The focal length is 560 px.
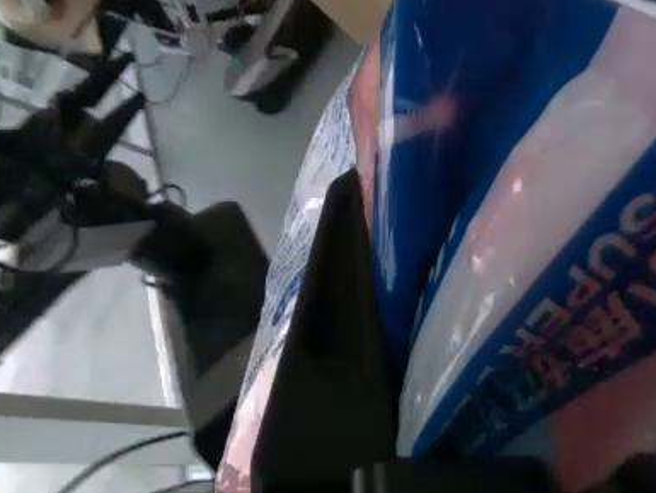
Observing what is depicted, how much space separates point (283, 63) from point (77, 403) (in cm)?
140.9

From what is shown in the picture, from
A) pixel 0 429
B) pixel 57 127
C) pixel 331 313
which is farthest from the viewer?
pixel 0 429

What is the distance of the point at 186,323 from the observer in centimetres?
63.7

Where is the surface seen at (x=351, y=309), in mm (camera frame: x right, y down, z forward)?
(4, 9, 82)

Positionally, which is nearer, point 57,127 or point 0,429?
point 57,127

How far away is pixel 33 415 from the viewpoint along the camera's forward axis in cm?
185.6

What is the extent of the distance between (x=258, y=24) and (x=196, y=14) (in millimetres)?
227

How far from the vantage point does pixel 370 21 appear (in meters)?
0.700

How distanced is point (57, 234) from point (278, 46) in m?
1.604

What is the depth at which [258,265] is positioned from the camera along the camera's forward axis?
645 mm

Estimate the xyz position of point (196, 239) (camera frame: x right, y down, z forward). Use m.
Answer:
(-0.152, -0.009, 0.655)

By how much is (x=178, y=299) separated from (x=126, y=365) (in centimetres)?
174.8

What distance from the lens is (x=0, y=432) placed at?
1.810 metres

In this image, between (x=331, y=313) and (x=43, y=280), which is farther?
(x=43, y=280)

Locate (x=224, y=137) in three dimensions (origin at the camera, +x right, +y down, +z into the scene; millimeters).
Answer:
(-470, -499, 2532)

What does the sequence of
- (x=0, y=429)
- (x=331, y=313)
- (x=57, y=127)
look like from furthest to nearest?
(x=0, y=429) > (x=57, y=127) > (x=331, y=313)

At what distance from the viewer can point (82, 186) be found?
542 millimetres

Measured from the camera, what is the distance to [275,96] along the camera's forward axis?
2123 mm

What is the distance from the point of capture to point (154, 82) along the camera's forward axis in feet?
11.182

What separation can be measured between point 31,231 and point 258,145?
1.798 metres

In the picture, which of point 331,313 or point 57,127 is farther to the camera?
point 57,127

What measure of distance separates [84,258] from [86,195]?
0.067 meters

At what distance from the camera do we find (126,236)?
0.590 metres
